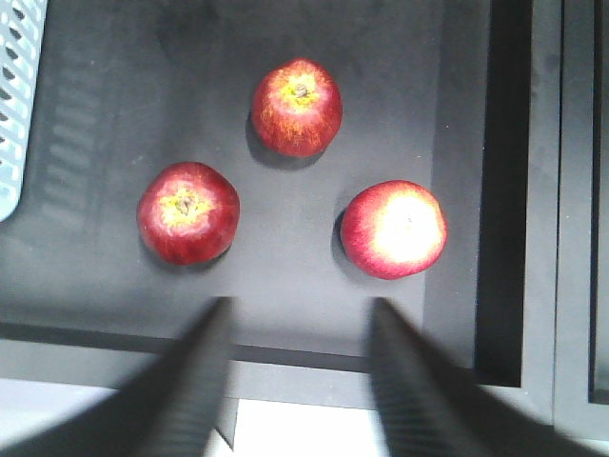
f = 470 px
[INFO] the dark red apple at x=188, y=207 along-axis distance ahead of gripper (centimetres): 20
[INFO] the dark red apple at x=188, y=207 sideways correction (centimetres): 8 left
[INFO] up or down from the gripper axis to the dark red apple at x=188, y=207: down
